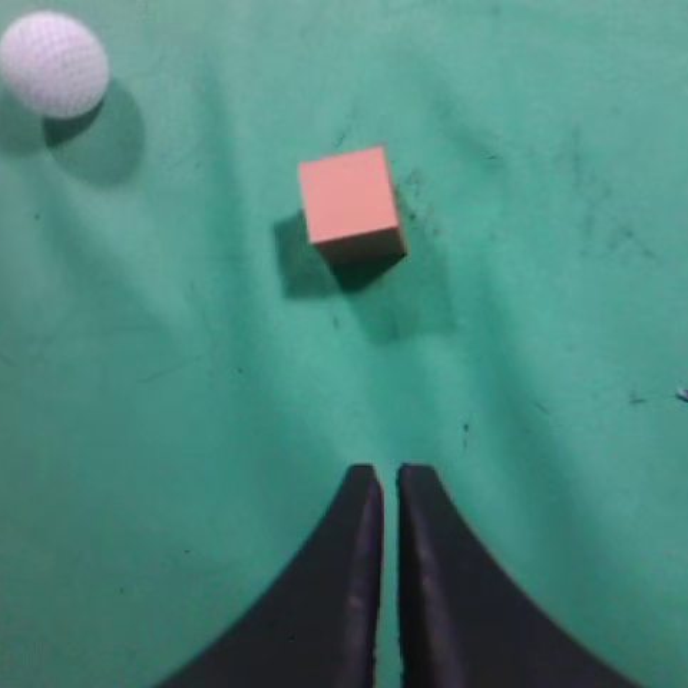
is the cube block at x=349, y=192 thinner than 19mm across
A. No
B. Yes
A
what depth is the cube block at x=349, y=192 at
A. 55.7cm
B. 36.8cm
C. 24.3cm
C
